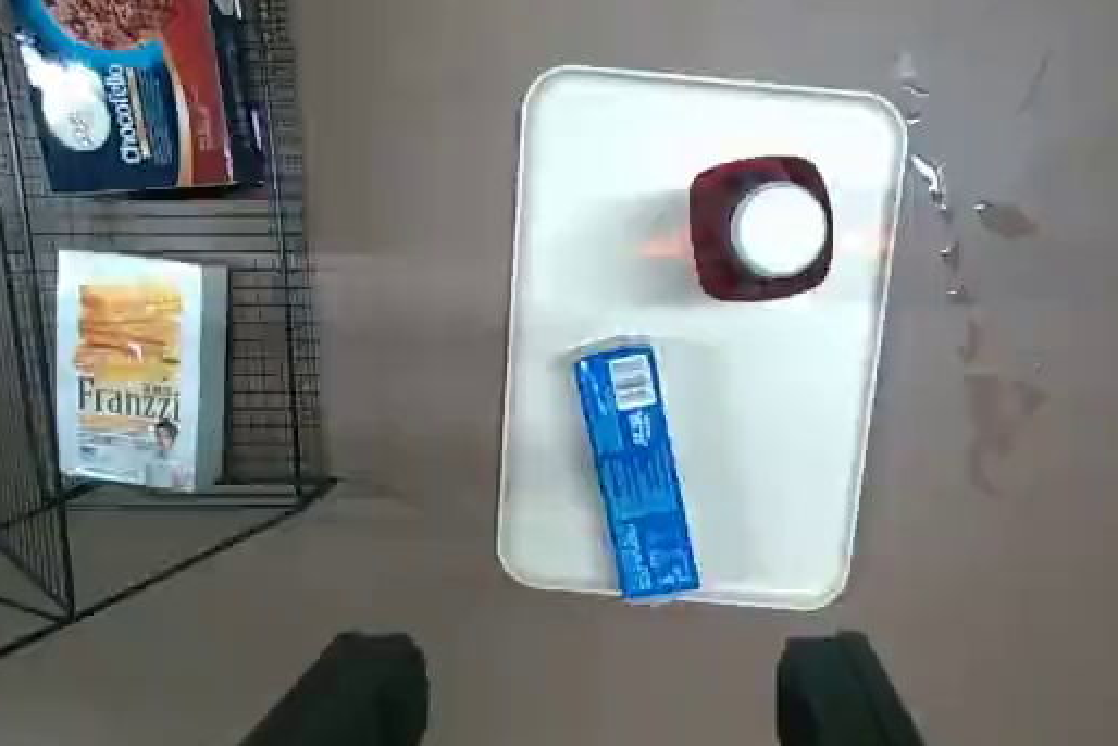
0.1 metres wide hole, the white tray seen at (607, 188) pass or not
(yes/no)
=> No.
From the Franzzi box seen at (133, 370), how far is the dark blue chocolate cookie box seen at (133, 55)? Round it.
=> 20 centimetres.
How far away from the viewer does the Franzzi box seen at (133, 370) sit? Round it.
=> 56 centimetres.
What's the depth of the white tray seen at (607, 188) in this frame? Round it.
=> 59 centimetres.
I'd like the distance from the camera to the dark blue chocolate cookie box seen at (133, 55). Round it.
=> 51 centimetres.
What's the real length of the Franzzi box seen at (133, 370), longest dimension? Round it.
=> 16 centimetres.
